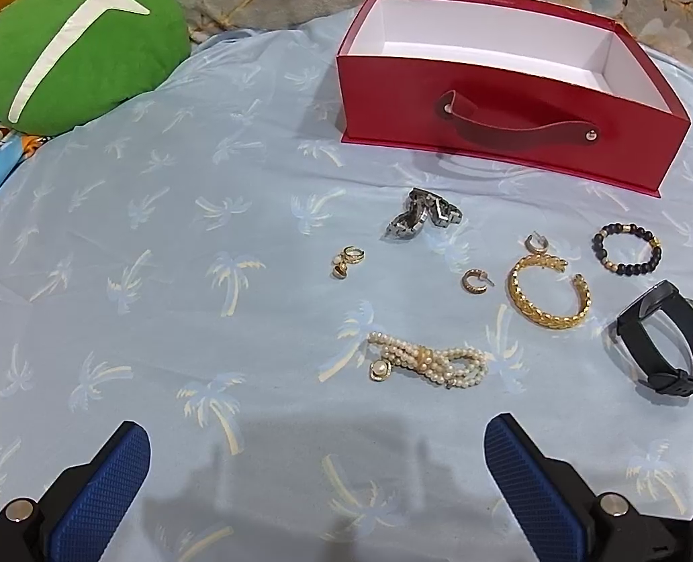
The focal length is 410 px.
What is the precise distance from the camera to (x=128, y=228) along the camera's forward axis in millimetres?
326

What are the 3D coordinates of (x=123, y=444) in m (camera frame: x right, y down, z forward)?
(-0.056, 0.041, 0.088)

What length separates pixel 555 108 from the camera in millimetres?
295

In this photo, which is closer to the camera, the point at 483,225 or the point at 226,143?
the point at 483,225

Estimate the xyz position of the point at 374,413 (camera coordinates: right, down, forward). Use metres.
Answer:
(0.016, 0.071, 0.215)

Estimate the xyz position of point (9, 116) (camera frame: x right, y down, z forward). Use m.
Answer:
(-0.485, -0.253, 0.420)

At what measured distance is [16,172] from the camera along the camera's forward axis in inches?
17.19

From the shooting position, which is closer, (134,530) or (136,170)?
(134,530)

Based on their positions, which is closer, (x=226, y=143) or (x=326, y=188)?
(x=326, y=188)

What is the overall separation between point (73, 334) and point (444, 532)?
10.97 inches

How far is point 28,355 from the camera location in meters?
0.245

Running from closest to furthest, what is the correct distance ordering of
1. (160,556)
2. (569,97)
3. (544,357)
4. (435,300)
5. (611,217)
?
1. (160,556)
2. (544,357)
3. (435,300)
4. (569,97)
5. (611,217)

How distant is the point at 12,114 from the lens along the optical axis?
0.420 meters

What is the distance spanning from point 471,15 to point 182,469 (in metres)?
0.574

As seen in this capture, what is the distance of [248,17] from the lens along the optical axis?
22.89 inches

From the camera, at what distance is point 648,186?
321mm

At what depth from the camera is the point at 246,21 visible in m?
0.588

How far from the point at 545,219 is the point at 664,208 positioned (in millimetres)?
152

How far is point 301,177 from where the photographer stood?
349 millimetres

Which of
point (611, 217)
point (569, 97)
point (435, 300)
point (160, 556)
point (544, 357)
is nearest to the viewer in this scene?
point (160, 556)

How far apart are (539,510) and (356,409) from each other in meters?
0.148

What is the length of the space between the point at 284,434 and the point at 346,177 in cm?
22.2

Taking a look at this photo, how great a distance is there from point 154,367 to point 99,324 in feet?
0.222
